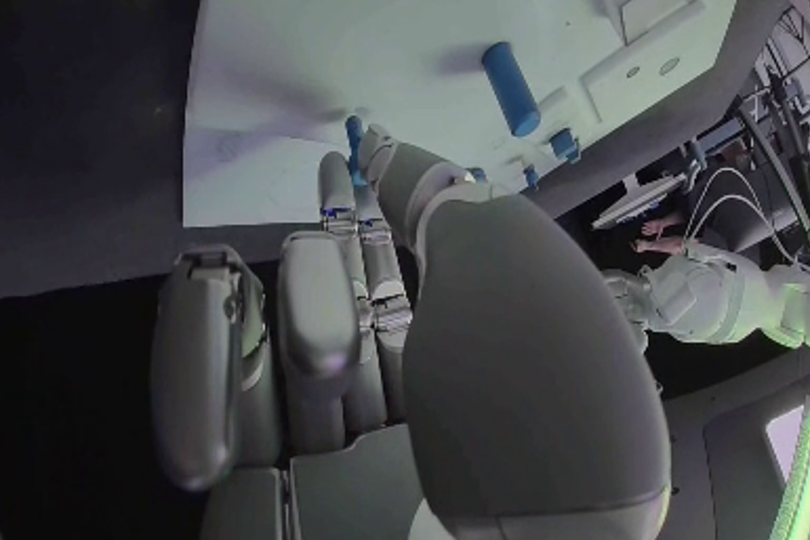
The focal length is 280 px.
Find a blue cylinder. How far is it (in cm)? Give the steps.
Location: (520, 110)
Edge pixels: (493, 47), (530, 132)
Size in pixels = √((530 - 493)² + (132 - 47)²) = 93 px
Real size ≈ 4.0 cm
Depth = focal length × real size / size in pixels = 280 × 4.0 / 93 = 12.0 cm
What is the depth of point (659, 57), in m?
0.166
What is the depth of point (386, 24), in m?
0.103
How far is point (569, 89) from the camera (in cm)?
19.3
